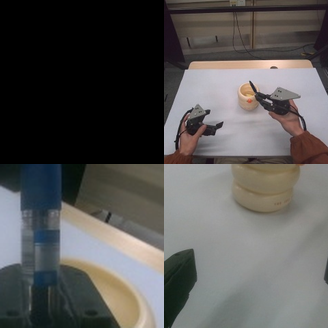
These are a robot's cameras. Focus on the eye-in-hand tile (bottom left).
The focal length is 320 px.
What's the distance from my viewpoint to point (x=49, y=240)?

3.6 inches

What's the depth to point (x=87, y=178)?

69.2 inches

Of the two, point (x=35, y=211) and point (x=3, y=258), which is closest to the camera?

point (x=35, y=211)

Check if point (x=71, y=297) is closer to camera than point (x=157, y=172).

yes

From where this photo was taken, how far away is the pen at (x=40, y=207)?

3.6 inches

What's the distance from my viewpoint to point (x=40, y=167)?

3.5 inches

